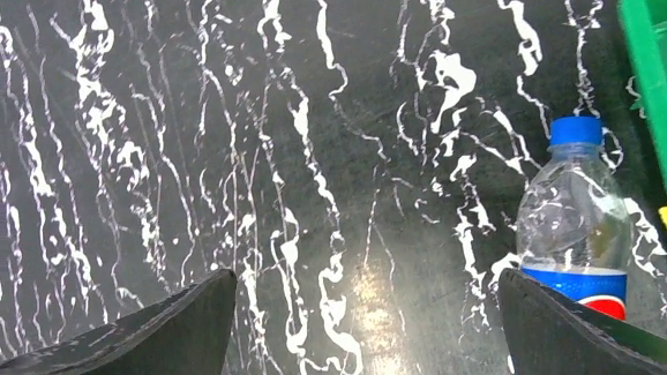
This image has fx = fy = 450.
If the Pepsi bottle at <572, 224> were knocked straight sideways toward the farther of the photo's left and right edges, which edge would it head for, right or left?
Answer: left
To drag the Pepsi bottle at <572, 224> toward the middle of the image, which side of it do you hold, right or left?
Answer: left
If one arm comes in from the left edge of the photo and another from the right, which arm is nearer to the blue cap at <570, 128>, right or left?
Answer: right
